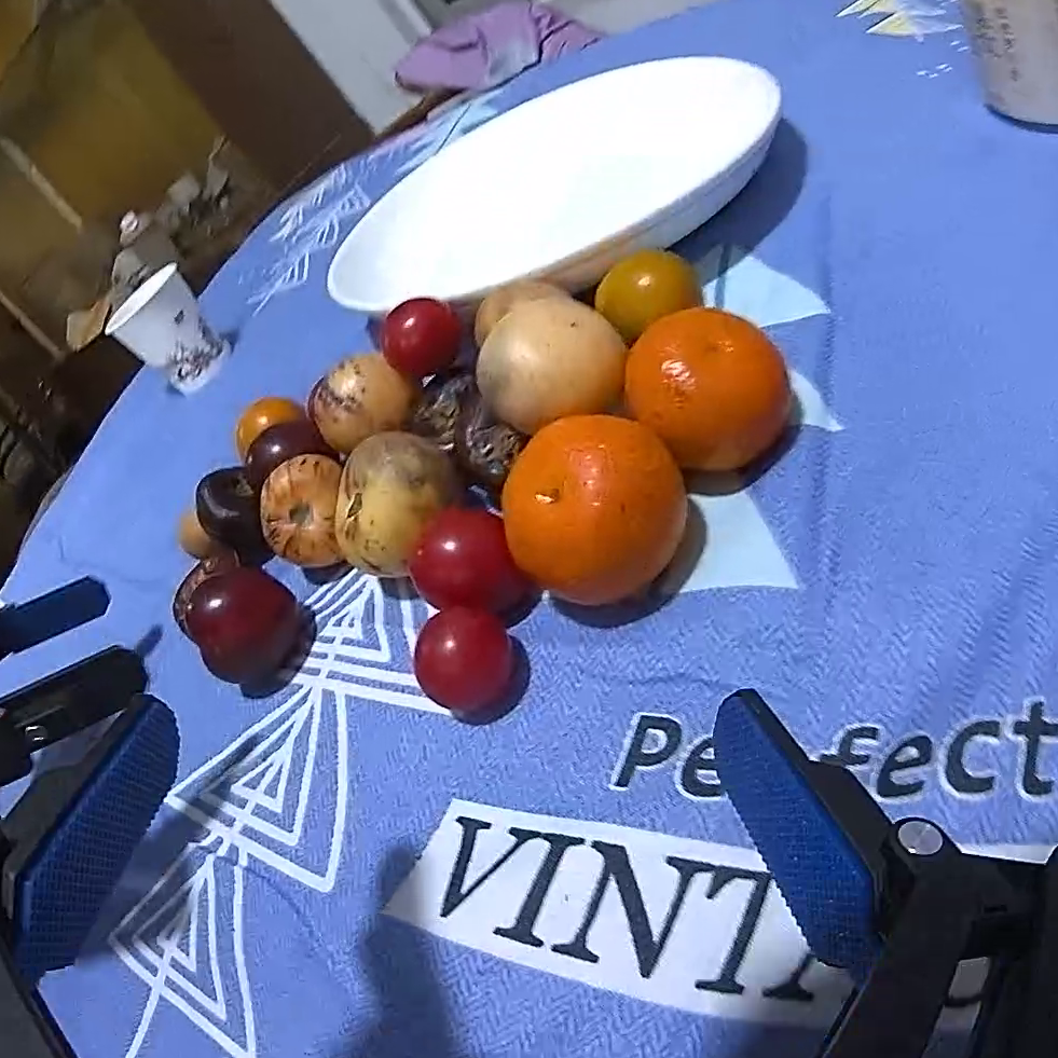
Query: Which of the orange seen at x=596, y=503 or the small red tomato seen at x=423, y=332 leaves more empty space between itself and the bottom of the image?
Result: The small red tomato.
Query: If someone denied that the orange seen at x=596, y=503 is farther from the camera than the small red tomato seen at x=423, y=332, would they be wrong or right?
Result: Right.
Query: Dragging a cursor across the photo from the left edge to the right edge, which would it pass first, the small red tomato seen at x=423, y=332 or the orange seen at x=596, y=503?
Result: The small red tomato.
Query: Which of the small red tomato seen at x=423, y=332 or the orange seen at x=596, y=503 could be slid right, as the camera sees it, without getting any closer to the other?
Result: The orange.
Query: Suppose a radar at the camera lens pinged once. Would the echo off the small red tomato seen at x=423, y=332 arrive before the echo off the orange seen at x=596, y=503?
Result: No.
